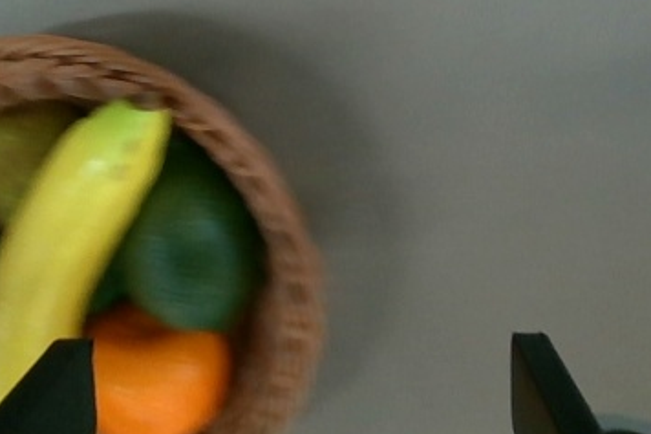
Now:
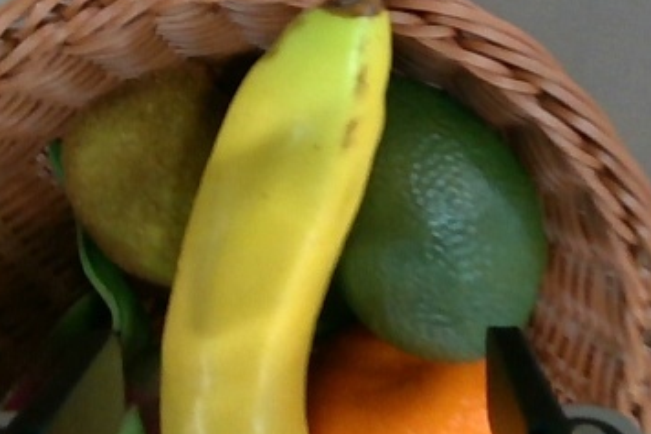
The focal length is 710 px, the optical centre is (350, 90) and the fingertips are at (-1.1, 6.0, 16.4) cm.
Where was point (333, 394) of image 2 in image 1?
[103, 332]
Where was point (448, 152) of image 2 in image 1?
[197, 198]
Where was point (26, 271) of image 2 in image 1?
out of view
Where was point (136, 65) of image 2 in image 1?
[36, 93]
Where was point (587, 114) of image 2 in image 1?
[281, 198]
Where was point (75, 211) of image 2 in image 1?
out of view
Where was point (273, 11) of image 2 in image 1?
[115, 89]
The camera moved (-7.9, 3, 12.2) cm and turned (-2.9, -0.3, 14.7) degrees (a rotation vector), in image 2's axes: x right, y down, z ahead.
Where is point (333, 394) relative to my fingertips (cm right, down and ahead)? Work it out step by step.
Match in image 1: (103, 332)
Lens distortion: small
Without the rotation = (103, 332) rotated by (2.9, 0.3, -14.7) degrees = (175, 345)
Disparity in x = 175 − 333 = -158 px
Pixels from centre = 175 − 350 = -175 px
Depth = (focal length × move right − pixels from centre × move ahead) ÷ disparity = (710 × (-7.9) − (-175) × 12.2) ÷ (-158) = (-5609 − (-2135)) ÷ (-158) = -3474 ÷ (-158) = 22.0 cm
Right of the camera = (x − centre x) × depth ÷ focal length = (333 − 350) × 22.0 ÷ 710 = -0.5 cm
Down from the camera = (y − centre y) × depth ÷ focal length = (394 − 90) × 22.0 ÷ 710 = 9.4 cm
Offset = (right, down, depth) − fingertips = (-0.5, 9.4, 22.0) − (-1.1, 6.0, 16.4) = (0.6, 3.4, 5.6) cm
If I closed now, would that point be between the fingertips? no
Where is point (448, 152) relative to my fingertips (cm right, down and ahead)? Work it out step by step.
Match in image 1: (197, 198)
Lens distortion: small
Without the rotation = (197, 198) rotated by (2.9, 0.3, -14.7) degrees = (230, 196)
Disparity in x = 230 − 448 = -218 px
Pixels from centre = 230 − 350 = -120 px
Depth = (focal length × move right − pixels from centre × move ahead) ÷ disparity = (710 × (-7.9) − (-120) × 12.2) ÷ (-218) = (-5609 − (-1464)) ÷ (-218) = -4145 ÷ (-218) = 19.0 cm
Right of the camera = (x − centre x) × depth ÷ focal length = (448 − 350) × 19.0 ÷ 710 = 2.6 cm
Down from the camera = (y − centre y) × depth ÷ focal length = (152 − 90) × 19.0 ÷ 710 = 1.7 cm
Offset = (right, down, depth) − fingertips = (2.6, 1.7, 19.0) − (-1.1, 6.0, 16.4) = (3.7, -4.3, 2.6) cm
If I closed now, would that point be between the fingertips? no
